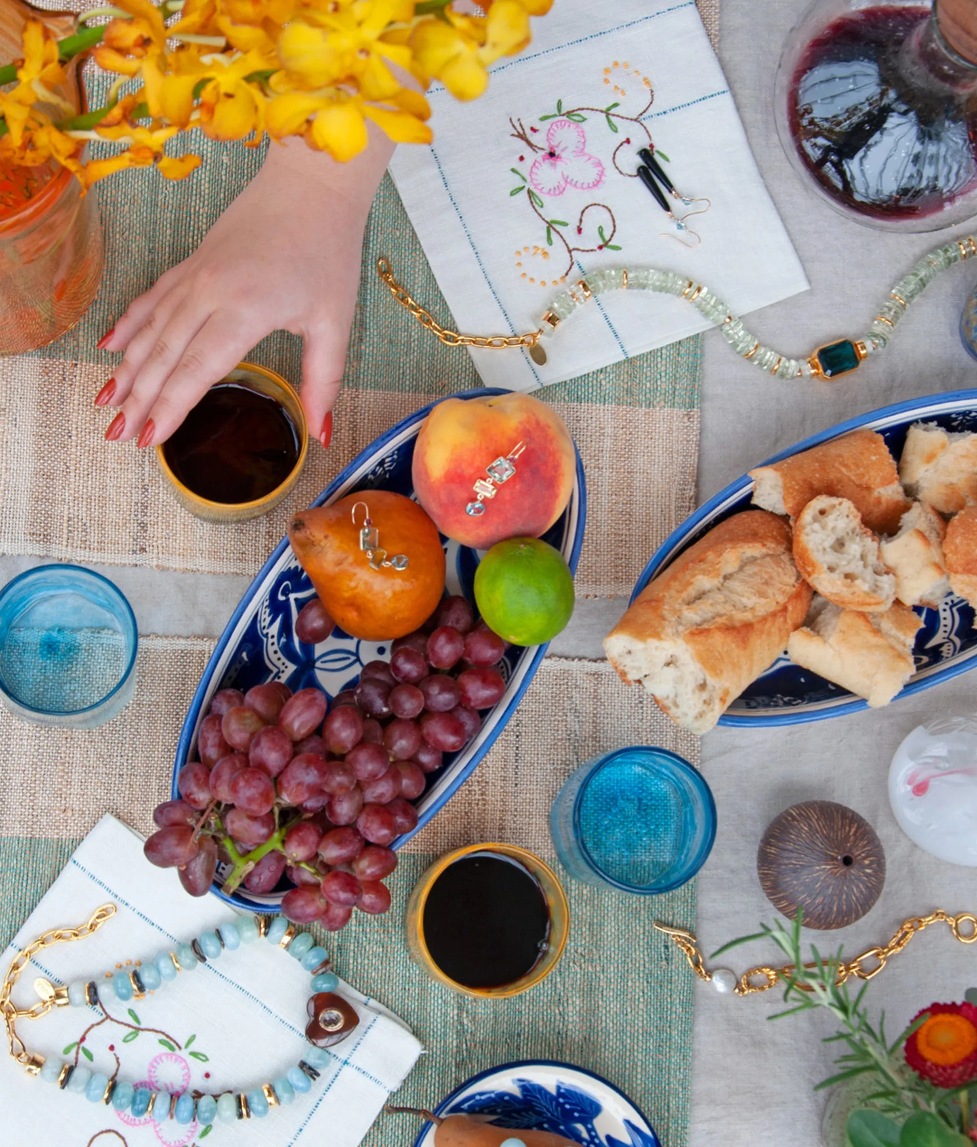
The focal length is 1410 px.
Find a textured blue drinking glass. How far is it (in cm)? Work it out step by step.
Pixel: (634, 821)
Edge pixels: (549, 828), (714, 813)
Size in pixels = √((714 - 549)² + (828 - 813)²) = 166 px
True size ≈ 9.0 cm
Distance = focal length · true size / size in pixels = 1410 · 9.0 / 166 = 76.4 cm
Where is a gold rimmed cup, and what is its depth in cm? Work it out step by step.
Pixel: (551, 903)
Edge pixels: (405, 924), (569, 915)
Size in pixels = √((569 - 405)² + (924 - 915)²) = 164 px
True size ≈ 8.7 cm
Distance = focal length · true size / size in pixels = 1410 · 8.7 / 164 = 74.8 cm
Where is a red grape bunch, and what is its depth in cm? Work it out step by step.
Pixel: (327, 769)
Edge pixels: (186, 885), (495, 635)
Size in pixels = √((495 - 186)² + (885 - 635)²) = 397 px
True size ≈ 19.4 cm
Distance = focal length · true size / size in pixels = 1410 · 19.4 / 397 = 68.9 cm
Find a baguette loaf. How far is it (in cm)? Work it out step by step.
Pixel: (712, 618)
Edge pixels: (652, 694), (788, 527)
Size in pixels = √((788 - 652)² + (694 - 527)²) = 215 px
True size ≈ 10.9 cm
Distance = focal length · true size / size in pixels = 1410 · 10.9 / 215 = 71.5 cm
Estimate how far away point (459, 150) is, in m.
0.79
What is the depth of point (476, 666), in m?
0.72
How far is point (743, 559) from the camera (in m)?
0.72
